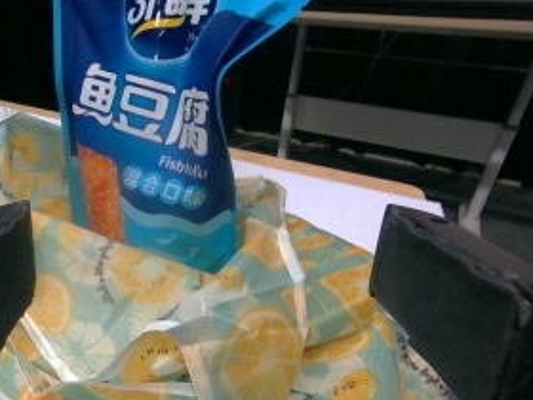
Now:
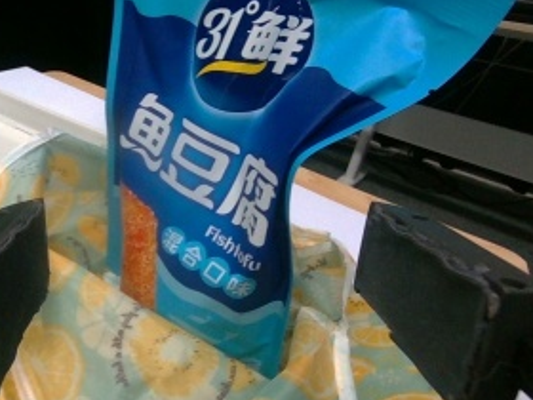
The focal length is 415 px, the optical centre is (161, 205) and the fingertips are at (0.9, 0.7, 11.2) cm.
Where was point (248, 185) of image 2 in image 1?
[187, 113]
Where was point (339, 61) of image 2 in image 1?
[238, 1]
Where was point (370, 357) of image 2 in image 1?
[310, 257]
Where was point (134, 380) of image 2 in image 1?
[118, 297]
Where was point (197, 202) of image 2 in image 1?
[147, 139]
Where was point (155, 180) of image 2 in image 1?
[109, 131]
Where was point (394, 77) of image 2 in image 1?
[278, 2]
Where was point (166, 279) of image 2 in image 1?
[131, 213]
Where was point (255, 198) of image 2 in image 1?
[194, 118]
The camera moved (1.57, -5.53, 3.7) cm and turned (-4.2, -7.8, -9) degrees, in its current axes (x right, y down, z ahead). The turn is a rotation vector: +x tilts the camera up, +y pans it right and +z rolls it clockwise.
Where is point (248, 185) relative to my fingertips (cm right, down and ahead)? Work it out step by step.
Match in image 1: (187, 113)
Lens distortion: small
Without the rotation = (187, 113) rotated by (4.2, 7.8, 9) degrees = (263, 88)
Disparity in y = 88 - 185 = -97 px
Pixels from centre = 88 - 205 = -117 px
Depth = (focal length * move down - pixels from centre * move ahead) / disparity = (415 * (-5.53) - (-117) * 3.7) / (-97) = (-2294.95 - (-432.9)) / (-97) = -1862.05 / (-97) = 19.2 cm
Right of the camera = (x - centre x) * depth / focal length = (248 - 161) * 19.2 / 415 = 4.0 cm
Down from the camera = (y - centre y) * depth / focal length = (185 - 205) * 19.2 / 415 = -0.9 cm
From the fingertips = (right, down, depth) - fingertips = (4.0, -0.9, 19.2) - (0.9, 0.7, 11.2) = (3.1, -1.6, 8.0) cm
Between the fingers? no
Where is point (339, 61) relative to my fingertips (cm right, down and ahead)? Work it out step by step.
Match in image 1: (238, 1)
Lens distortion: small
Without the rotation = (238, 1) rotated by (4.2, 7.8, 9) degrees = (339, -27)
Disparity in y = -27 - 61 = -88 px
Pixels from centre = -27 - 205 = -232 px
Depth = (focal length * move down - pixels from centre * move ahead) / disparity = (415 * (-5.53) - (-232) * 3.7) / (-88) = (-2294.95 - (-858.4)) / (-88) = -1436.55 / (-88) = 16.3 cm
Right of the camera = (x - centre x) * depth / focal length = (339 - 161) * 16.3 / 415 = 7.0 cm
Down from the camera = (y - centre y) * depth / focal length = (61 - 205) * 16.3 / 415 = -5.7 cm
From the fingertips = (right, down, depth) - fingertips = (7.0, -5.7, 16.3) - (0.9, 0.7, 11.2) = (6.1, -6.4, 5.1) cm
Between the fingers? no
